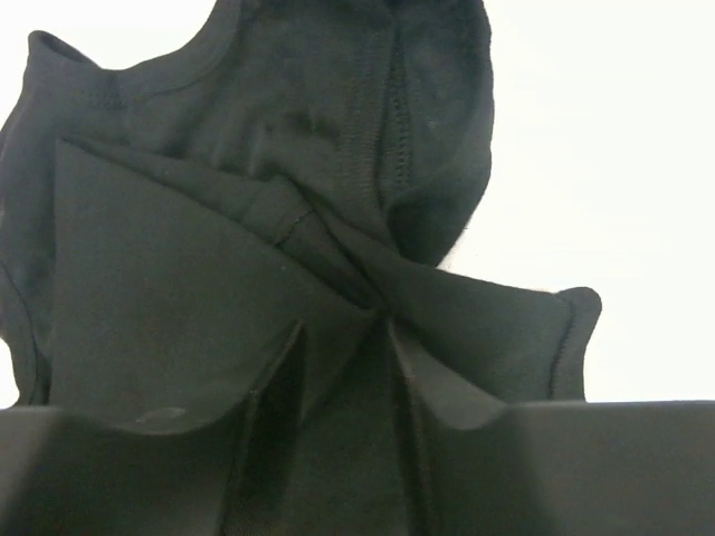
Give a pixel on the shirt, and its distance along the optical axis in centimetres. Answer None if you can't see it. (x=279, y=145), 16.0 cm
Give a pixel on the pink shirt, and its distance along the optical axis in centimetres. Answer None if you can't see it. None
